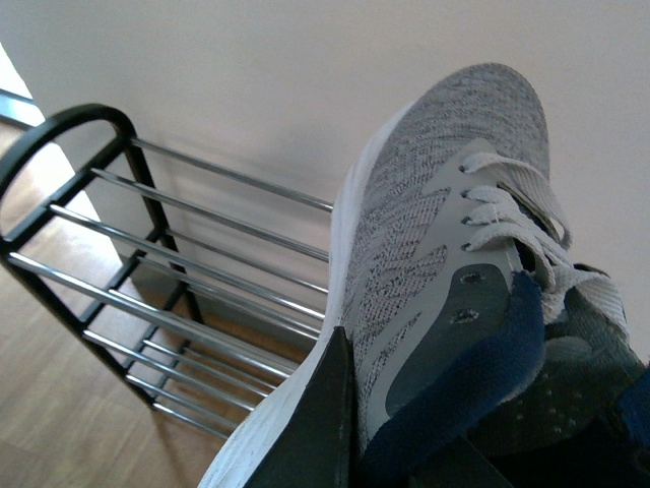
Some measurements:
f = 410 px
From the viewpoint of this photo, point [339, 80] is 35.5 centimetres away.
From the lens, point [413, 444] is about 6.2 centimetres away.
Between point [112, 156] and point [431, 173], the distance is 42.5 centimetres.
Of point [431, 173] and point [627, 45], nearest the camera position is point [431, 173].
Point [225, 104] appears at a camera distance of 41.6 centimetres.
